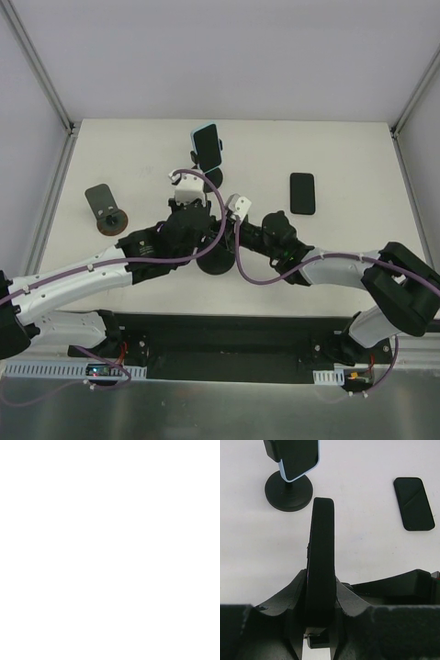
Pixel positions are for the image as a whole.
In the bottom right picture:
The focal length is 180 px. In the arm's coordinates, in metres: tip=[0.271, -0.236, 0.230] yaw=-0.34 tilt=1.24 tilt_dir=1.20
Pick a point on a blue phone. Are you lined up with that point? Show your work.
Blue phone: pixel (296, 459)
Where the gripper would land if it went straight down: (316, 573)
Gap right in the image ~ -0.026 m
Gap up in the image ~ 0.196 m
Image right, in the arm's axes = (cos(yaw), sin(yaw)) = (cos(-0.34), sin(-0.34)) = (0.943, -0.333)
Image up, in the arm's axes = (-sin(yaw), cos(yaw)) = (0.333, 0.943)
Move = gap right * image right + gap up * image up = -0.026 * (0.943, -0.333) + 0.196 * (0.333, 0.943) = (0.041, 0.193) m
New position = tip + move = (0.271, -0.236) + (0.041, 0.193) = (0.312, -0.043) m
Length of the move = sqrt(0.041**2 + 0.193**2) = 0.197 m
Lined up (within 0.02 m)? 0.197 >= 0.02, so no
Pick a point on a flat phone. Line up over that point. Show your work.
Flat phone: pixel (413, 503)
Where the gripper would land if it went straight down: (316, 573)
Gap right in the image ~ 0.261 m
Gap up in the image ~ 0.234 m
Image right, in the arm's axes = (cos(yaw), sin(yaw)) = (cos(-0.34), sin(-0.34)) = (0.943, -0.333)
Image up, in the arm's axes = (-sin(yaw), cos(yaw)) = (0.333, 0.943)
Move = gap right * image right + gap up * image up = 0.261 * (0.943, -0.333) + 0.234 * (0.333, 0.943) = (0.324, 0.134) m
New position = tip + move = (0.271, -0.236) + (0.324, 0.134) = (0.595, -0.102) m
Length of the move = sqrt(0.324**2 + 0.134**2) = 0.351 m
Lined up before the move (within 0.02 m)? 0.351 >= 0.02, so no
